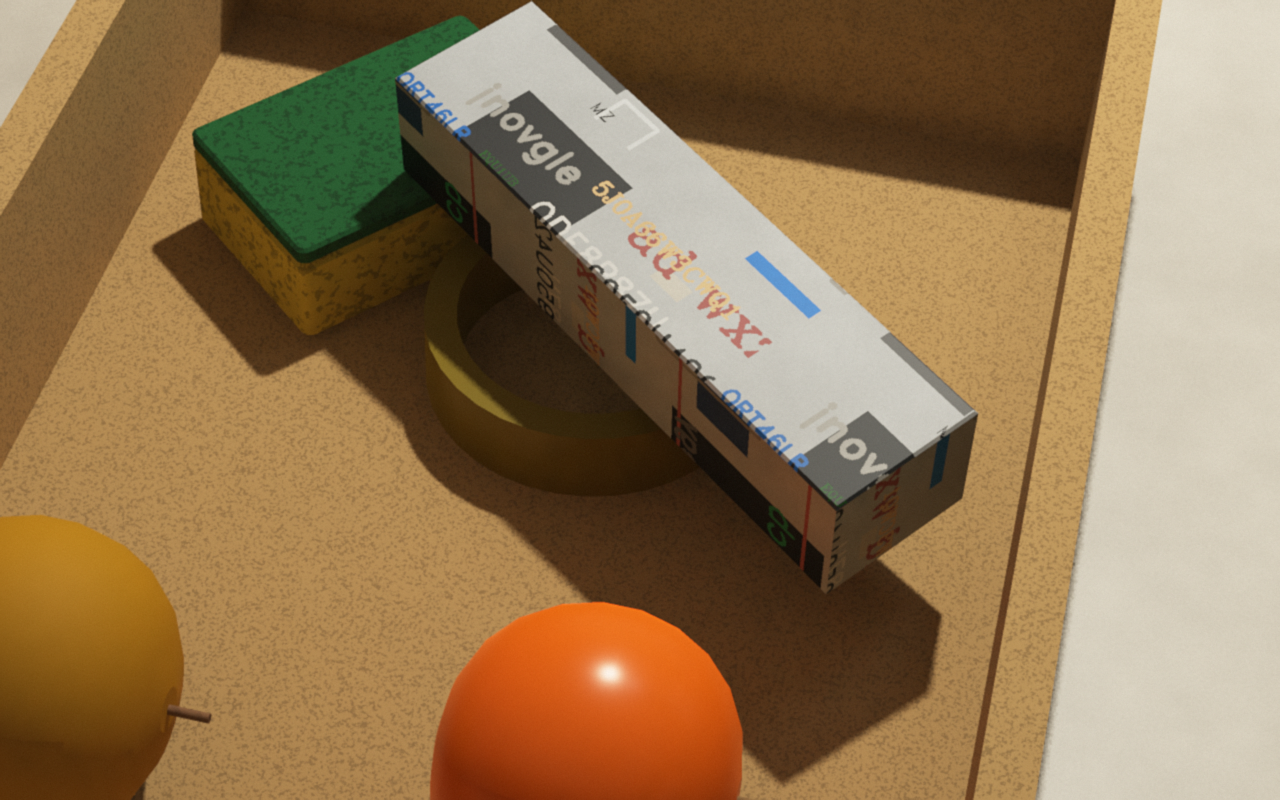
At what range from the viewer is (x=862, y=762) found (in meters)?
0.674

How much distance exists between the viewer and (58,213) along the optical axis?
734mm

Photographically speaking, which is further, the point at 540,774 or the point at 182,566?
the point at 182,566

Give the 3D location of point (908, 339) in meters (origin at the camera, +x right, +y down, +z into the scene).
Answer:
(0.078, -0.018, 0.775)

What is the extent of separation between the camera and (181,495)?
2.378ft

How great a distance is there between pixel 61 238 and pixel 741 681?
22.7cm

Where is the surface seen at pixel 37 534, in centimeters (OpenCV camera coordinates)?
(-14.1, 3.1, 62.0)

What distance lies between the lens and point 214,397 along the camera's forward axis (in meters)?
0.749

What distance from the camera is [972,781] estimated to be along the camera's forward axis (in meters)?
0.624

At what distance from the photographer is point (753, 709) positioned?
0.684 metres

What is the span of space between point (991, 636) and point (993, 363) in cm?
10.0

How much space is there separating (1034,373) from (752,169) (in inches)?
4.53

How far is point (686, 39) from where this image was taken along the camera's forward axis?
0.830 meters

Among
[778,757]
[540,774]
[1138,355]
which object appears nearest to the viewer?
[540,774]

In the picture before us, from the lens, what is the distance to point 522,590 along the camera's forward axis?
0.707 meters

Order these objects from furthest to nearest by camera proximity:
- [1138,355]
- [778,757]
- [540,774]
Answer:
1. [1138,355]
2. [778,757]
3. [540,774]

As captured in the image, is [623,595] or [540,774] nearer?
[540,774]

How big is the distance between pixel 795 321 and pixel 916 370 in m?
0.034

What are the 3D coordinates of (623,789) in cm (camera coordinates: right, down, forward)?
(-0.4, 8.6, 58.5)

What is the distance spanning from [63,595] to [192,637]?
89 mm

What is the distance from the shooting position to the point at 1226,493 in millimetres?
743

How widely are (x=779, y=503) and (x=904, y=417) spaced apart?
0.127ft
